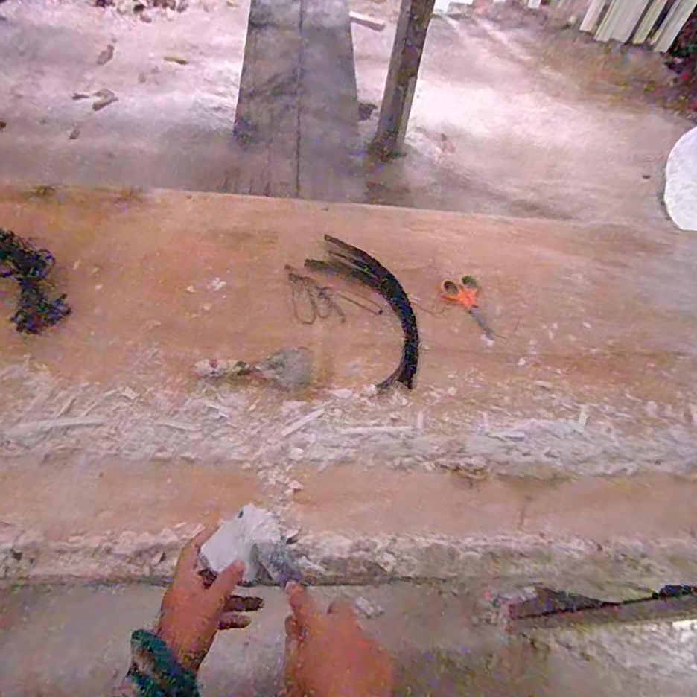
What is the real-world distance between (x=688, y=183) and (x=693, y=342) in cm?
185.8

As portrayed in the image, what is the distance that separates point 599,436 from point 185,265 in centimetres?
63.8

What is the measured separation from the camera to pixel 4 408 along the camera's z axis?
59.0 cm

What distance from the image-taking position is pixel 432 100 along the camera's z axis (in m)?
2.292

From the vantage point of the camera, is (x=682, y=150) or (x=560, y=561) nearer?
(x=560, y=561)

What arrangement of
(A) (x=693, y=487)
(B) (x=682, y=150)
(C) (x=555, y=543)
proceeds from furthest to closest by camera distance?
1. (B) (x=682, y=150)
2. (A) (x=693, y=487)
3. (C) (x=555, y=543)

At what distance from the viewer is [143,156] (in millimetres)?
2010

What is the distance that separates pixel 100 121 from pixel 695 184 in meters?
2.549

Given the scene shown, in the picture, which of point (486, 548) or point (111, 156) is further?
point (111, 156)

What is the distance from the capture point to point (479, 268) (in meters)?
0.801

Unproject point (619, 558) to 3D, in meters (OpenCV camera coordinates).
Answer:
(0.314, 0.243, 0.569)

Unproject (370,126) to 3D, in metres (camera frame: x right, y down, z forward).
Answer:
(0.096, -0.966, 2.144)

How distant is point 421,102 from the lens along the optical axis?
7.492 feet

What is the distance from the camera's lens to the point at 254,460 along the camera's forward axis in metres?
0.590

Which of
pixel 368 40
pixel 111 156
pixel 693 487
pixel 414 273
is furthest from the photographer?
pixel 368 40

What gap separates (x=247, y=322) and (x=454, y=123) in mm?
1995

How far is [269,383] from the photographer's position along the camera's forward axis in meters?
0.639

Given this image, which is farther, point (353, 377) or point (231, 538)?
point (353, 377)

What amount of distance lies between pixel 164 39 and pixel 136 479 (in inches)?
100.93

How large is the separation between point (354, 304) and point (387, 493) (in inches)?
11.29

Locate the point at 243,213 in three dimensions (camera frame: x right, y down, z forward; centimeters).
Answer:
(-17.7, -22.7, 82.7)

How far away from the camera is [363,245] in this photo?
2.656 ft

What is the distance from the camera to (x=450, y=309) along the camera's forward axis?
0.746 metres
